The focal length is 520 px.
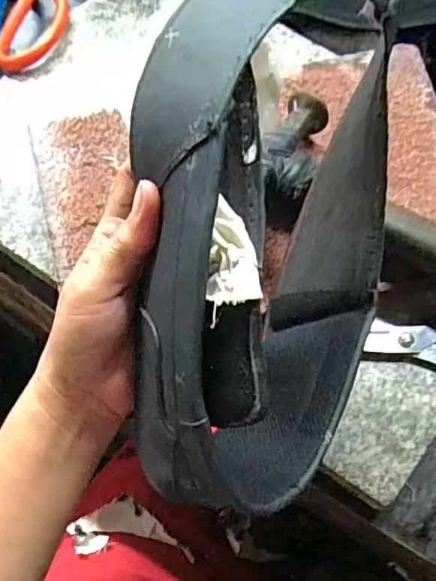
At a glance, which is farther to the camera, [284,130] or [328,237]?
[284,130]

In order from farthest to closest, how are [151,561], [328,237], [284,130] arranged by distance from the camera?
[151,561] > [284,130] > [328,237]

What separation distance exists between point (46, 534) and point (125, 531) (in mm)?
212

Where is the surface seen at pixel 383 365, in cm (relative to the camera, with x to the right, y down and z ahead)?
(10.6, 5.4, 35.7)

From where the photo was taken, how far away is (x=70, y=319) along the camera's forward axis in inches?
10.02

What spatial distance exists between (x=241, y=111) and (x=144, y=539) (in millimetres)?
387

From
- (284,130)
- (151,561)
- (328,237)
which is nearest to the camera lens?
(328,237)

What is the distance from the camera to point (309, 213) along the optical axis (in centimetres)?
33.9

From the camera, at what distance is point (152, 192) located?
24.5 cm

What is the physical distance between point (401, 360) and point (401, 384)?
16mm

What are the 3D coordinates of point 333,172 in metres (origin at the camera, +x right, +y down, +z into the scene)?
(0.061, -0.058, 0.329)

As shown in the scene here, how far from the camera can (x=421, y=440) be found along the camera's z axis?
336mm

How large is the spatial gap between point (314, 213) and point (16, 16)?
0.31 meters

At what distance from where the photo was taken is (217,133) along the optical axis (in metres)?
0.21

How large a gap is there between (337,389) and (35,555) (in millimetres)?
192

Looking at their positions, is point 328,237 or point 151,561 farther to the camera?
point 151,561

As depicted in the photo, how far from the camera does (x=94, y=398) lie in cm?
26.9

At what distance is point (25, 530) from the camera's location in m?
0.26

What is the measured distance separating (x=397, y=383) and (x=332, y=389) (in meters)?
0.09

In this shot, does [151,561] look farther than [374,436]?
Yes

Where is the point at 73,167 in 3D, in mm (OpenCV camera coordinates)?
(-102, -77, 386)

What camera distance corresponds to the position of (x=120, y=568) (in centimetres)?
42.8

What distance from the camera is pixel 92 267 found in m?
0.25
